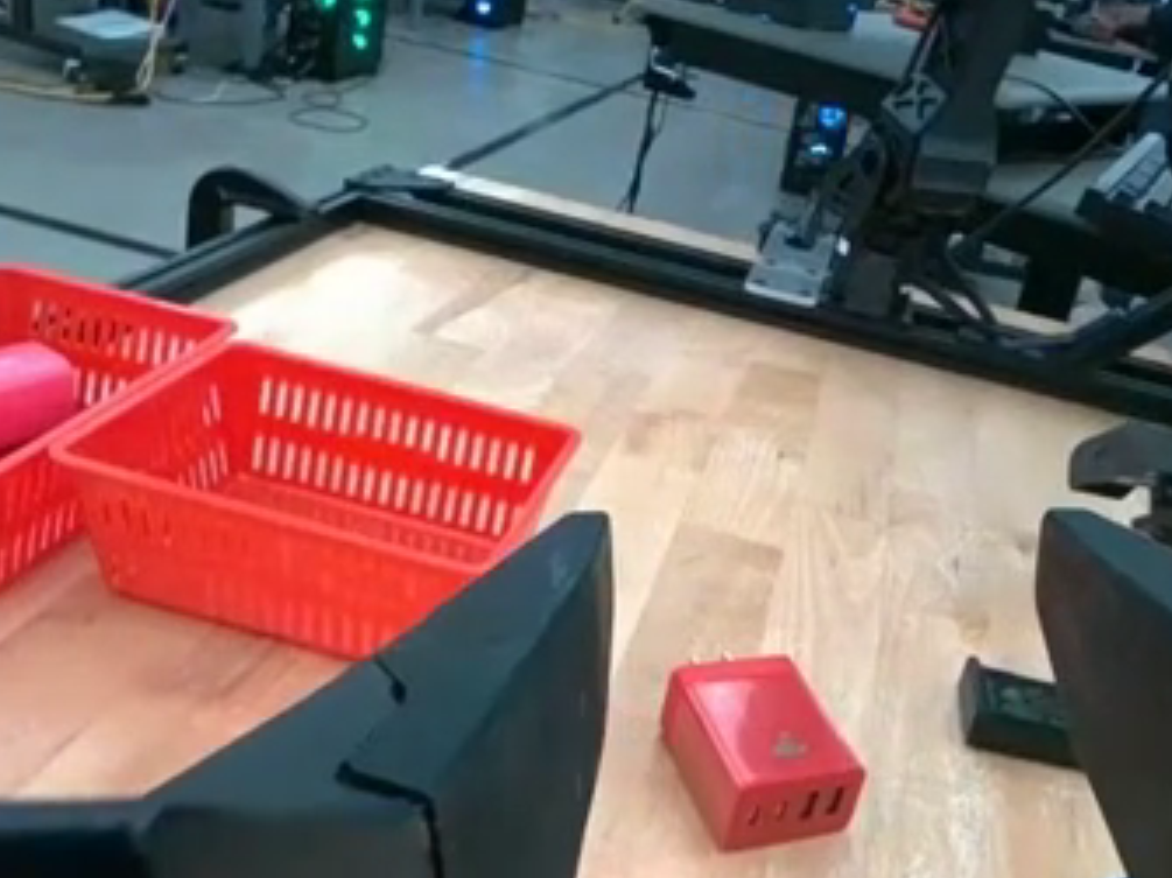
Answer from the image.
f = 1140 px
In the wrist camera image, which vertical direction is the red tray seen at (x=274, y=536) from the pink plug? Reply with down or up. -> down
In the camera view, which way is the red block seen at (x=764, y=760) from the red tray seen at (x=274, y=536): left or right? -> right
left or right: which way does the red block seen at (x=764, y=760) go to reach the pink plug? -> left
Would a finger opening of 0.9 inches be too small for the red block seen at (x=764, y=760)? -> Yep.
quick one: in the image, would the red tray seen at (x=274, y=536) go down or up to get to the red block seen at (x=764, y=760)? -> down
